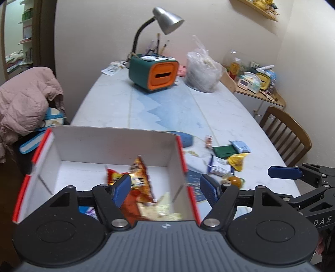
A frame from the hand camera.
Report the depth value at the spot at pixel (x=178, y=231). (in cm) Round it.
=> around 5 centimeters
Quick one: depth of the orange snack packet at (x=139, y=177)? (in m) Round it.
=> around 0.28 meters
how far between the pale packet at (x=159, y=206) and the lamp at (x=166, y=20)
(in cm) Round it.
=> around 82 centimeters
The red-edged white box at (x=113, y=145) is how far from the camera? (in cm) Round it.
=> around 32 centimeters
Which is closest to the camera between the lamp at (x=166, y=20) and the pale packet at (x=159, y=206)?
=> the pale packet
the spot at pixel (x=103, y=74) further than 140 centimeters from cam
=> no
